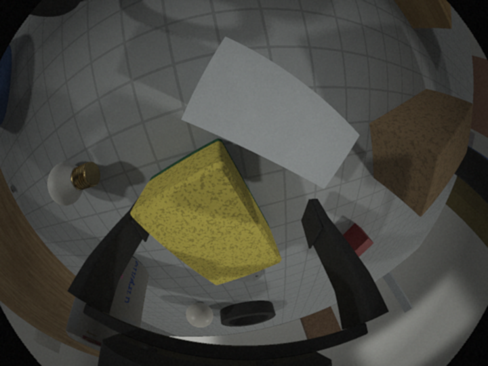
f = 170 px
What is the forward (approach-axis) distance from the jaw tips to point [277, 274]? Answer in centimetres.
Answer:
1.2
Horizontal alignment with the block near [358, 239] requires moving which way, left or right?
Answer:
right
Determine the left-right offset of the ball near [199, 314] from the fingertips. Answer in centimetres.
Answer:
5.2 to the left
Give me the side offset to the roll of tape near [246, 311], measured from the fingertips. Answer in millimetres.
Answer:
15 to the right
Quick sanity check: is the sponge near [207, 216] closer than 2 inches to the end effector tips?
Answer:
yes
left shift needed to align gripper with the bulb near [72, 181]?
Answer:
yes
